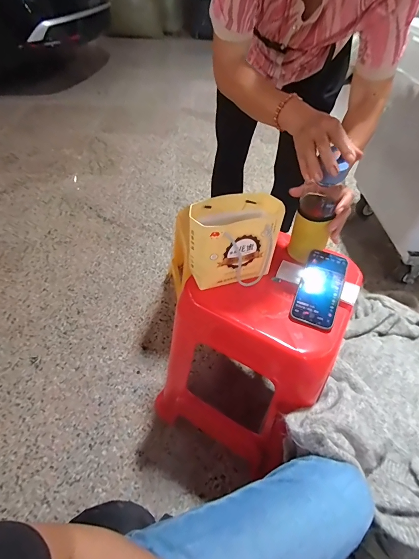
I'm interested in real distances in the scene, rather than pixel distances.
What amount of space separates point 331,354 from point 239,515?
282mm

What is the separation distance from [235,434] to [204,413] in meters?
0.087

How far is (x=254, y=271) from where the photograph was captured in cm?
61.1

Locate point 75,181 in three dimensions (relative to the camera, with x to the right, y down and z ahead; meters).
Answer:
(-0.717, -0.523, 1.687)

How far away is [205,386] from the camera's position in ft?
3.315

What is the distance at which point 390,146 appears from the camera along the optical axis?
1.205m

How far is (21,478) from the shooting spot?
769 mm

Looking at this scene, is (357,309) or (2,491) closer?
(2,491)

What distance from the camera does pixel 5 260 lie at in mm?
1260

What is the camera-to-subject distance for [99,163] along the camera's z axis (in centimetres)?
179.6

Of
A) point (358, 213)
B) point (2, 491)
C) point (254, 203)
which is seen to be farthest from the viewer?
point (358, 213)

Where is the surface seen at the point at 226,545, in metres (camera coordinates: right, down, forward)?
(0.023, 0.360, 0.426)

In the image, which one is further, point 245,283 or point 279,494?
point 245,283

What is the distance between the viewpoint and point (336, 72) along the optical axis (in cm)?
88.6

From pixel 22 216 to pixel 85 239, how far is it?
34.5cm

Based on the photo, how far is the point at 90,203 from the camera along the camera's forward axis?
1.574m

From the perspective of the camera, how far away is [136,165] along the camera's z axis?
5.963 feet

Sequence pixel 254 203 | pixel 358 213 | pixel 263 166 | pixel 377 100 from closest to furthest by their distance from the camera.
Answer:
pixel 254 203, pixel 377 100, pixel 358 213, pixel 263 166

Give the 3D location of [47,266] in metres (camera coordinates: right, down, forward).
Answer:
(-0.640, -0.050, 1.248)

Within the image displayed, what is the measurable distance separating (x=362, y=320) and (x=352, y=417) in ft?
1.614

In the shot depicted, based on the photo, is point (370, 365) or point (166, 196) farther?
point (166, 196)

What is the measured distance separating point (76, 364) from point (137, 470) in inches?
14.54

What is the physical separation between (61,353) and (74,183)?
102.3cm
